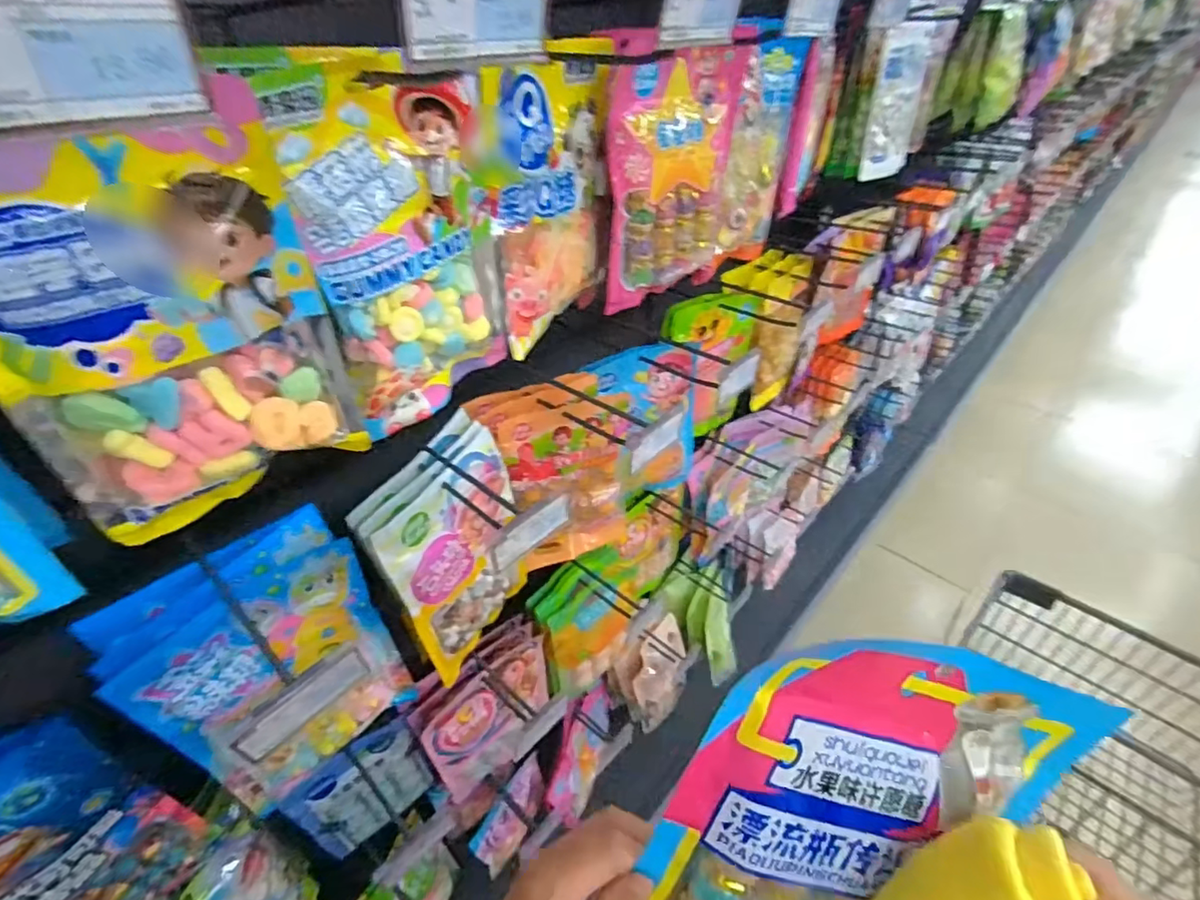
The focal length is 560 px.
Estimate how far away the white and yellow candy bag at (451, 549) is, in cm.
59.7
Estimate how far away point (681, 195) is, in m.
0.556
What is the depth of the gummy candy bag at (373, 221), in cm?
39.6
